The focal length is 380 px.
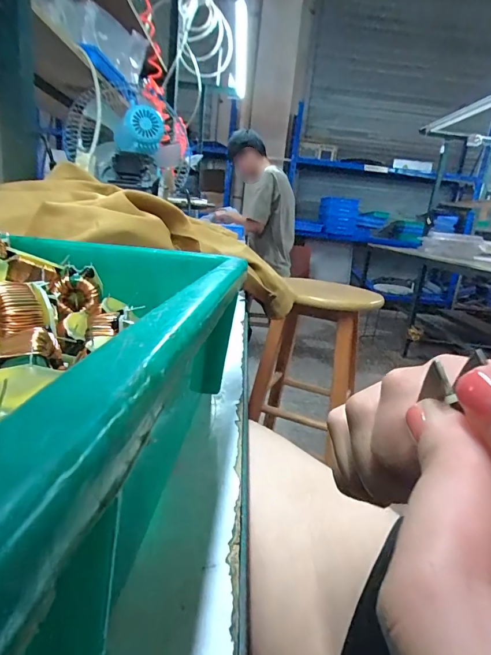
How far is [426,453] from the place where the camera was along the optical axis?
0.08 meters

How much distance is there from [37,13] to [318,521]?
926 millimetres

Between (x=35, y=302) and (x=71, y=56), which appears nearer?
(x=35, y=302)

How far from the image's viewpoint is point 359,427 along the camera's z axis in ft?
0.47

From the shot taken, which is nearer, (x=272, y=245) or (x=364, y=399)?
(x=364, y=399)

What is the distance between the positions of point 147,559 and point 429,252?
2925mm

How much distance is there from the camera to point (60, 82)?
3.460ft

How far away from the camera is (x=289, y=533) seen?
0.896ft

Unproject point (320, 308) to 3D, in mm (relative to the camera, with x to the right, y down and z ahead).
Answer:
(161, -42, 828)

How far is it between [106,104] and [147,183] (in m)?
0.46

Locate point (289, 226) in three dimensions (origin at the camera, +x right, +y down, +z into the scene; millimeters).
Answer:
(277, -641, 2445)

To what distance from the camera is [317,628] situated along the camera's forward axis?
0.759 feet

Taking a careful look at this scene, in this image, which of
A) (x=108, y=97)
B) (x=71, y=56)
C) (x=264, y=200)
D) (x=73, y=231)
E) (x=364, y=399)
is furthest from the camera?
(x=264, y=200)

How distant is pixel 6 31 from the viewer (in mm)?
720

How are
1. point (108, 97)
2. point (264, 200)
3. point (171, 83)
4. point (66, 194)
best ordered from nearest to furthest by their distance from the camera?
point (66, 194), point (108, 97), point (171, 83), point (264, 200)

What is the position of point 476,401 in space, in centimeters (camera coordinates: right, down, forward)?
(4.5, 1.4, 7.5)

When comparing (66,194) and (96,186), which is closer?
(66,194)

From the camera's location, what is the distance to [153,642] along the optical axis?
9.4cm

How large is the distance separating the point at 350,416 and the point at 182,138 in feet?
6.85

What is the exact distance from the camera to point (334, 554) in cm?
26.4

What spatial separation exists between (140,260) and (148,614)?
193 mm

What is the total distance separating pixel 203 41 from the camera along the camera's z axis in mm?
2122

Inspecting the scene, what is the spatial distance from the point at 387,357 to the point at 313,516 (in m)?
2.69
